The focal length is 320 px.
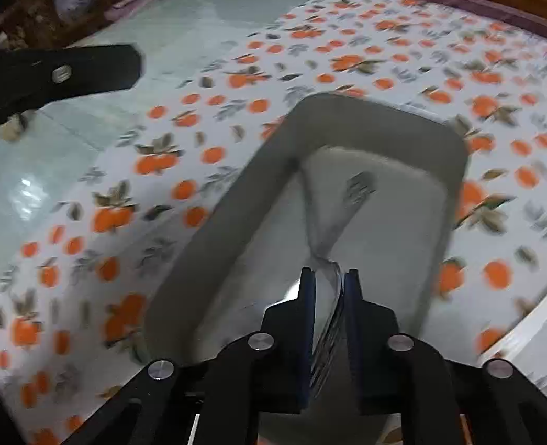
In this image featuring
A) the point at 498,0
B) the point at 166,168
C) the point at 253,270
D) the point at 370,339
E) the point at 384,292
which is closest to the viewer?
the point at 370,339

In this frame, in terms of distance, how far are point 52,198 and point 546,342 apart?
0.466 meters

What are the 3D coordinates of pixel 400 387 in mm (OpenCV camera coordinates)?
(28, 39, 64)

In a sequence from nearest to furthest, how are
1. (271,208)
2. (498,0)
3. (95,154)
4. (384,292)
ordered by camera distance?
(384,292) → (271,208) → (95,154) → (498,0)

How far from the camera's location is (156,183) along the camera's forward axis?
0.274 meters

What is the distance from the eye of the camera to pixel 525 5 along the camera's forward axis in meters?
0.643

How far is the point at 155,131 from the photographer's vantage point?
31.8cm

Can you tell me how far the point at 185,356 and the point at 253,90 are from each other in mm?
269

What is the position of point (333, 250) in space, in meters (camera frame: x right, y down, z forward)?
(0.038, 0.018, 0.207)

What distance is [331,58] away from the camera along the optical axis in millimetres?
347

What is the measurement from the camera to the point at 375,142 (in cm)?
23.3

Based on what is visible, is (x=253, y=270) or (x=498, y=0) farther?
(x=498, y=0)

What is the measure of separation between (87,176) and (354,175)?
26.9cm

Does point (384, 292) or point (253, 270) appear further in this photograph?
point (253, 270)

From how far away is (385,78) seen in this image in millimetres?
309

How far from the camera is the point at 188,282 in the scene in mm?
172

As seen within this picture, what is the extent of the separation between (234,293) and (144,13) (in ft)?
2.547

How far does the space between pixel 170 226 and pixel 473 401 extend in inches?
9.03

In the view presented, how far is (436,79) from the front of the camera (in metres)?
0.297

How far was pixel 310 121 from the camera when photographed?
231 millimetres

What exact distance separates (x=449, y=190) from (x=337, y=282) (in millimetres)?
106

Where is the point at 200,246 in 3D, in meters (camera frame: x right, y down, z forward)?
(-0.040, 0.013, 0.173)

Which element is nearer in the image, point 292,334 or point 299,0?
point 292,334
